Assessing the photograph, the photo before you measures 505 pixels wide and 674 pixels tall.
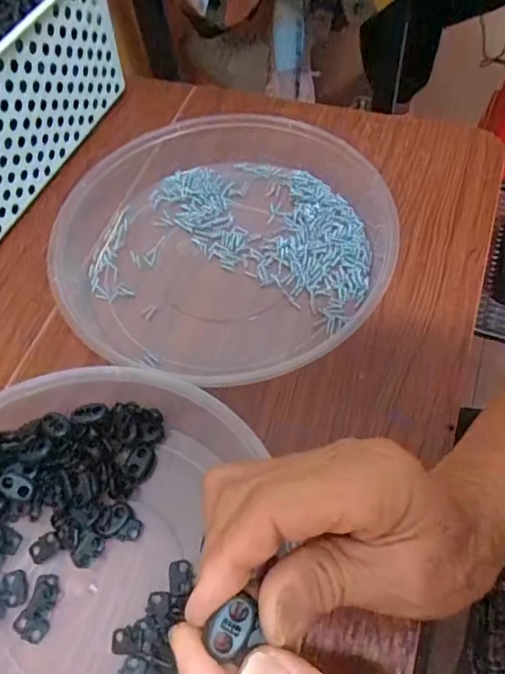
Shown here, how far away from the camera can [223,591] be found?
0.163m

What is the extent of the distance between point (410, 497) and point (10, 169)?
378 millimetres

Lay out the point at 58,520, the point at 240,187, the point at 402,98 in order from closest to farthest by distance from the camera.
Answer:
1. the point at 58,520
2. the point at 240,187
3. the point at 402,98

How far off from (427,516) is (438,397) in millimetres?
166

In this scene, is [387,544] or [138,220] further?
[138,220]

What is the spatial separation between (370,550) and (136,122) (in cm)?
47.6

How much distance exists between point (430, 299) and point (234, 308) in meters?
0.139

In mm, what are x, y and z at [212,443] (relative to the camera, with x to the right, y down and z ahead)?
(-24, 65, 313)

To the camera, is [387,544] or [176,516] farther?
[176,516]

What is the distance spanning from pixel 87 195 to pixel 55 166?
0.238ft

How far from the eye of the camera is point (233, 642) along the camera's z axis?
16.1 centimetres

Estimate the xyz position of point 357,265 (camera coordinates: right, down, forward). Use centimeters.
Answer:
(7.5, -5.1, 37.3)

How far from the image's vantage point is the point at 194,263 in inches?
15.39

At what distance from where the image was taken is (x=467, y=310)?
13.87 inches

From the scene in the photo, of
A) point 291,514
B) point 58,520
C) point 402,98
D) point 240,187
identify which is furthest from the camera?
point 402,98

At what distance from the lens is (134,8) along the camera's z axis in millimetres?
877

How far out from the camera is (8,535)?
0.951 feet

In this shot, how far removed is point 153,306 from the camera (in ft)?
1.231

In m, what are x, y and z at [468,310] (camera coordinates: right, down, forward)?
(0.149, -0.018, 0.353)

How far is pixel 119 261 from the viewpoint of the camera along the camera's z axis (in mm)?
397

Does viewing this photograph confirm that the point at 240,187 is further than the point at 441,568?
Yes

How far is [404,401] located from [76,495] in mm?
205

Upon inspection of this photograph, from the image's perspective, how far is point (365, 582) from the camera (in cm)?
16.8
